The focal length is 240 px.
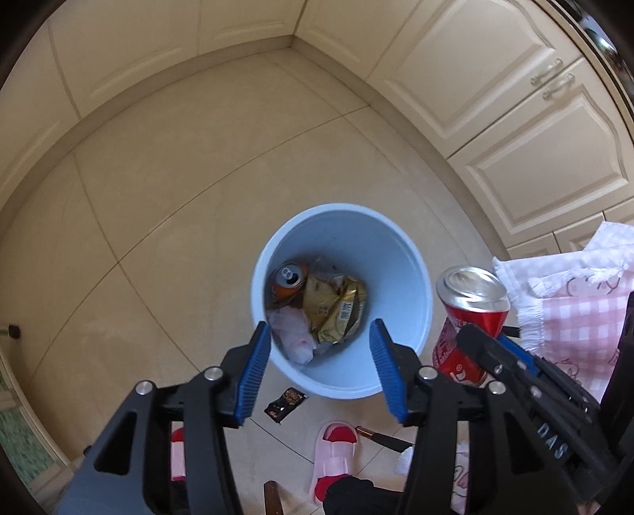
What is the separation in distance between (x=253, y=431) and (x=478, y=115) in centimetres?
101.2

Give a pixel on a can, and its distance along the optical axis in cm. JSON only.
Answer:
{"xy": [287, 282], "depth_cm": 41.6}

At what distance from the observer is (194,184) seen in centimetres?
50.5

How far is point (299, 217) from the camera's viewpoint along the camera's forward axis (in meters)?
0.286

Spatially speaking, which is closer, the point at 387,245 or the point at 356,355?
the point at 387,245

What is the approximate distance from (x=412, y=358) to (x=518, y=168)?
2.578ft

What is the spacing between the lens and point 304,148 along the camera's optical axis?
0.625 m

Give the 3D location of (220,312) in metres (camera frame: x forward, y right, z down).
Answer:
(0.466, -0.203, 0.096)

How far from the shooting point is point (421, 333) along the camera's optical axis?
307 mm

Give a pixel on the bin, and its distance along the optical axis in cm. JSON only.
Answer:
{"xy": [400, 254], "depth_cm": 34.3}

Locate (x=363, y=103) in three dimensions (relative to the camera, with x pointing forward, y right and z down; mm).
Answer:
(765, 168, -608)

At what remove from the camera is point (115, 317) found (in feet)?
1.252

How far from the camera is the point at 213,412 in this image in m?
0.061

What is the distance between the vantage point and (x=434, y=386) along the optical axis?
0.070m

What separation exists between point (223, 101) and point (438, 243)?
80.4 cm

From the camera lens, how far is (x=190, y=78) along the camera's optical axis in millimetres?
562

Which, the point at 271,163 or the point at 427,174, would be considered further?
the point at 427,174

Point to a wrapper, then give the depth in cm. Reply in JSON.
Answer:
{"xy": [285, 405], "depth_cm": 45.7}

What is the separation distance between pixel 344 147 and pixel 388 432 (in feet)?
2.662

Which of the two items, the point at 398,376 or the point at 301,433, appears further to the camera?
the point at 301,433
